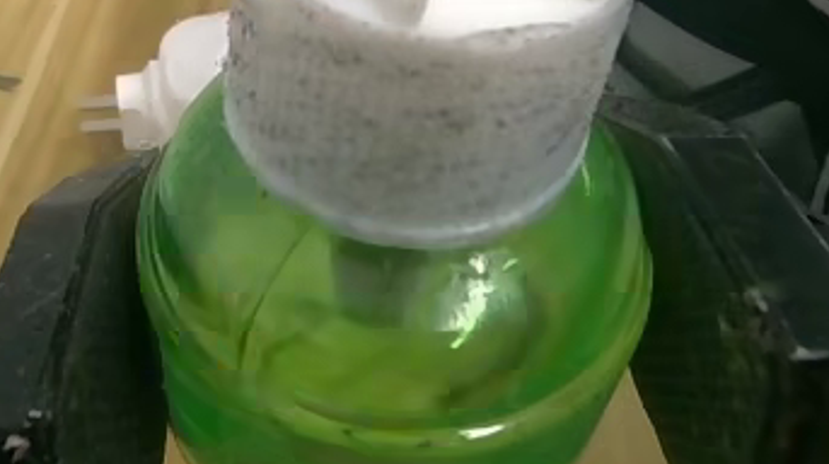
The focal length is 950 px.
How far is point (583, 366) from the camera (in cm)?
7.0
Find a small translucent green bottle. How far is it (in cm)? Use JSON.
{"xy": [383, 407], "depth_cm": 6.8}
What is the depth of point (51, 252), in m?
0.073
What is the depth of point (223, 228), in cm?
7.0
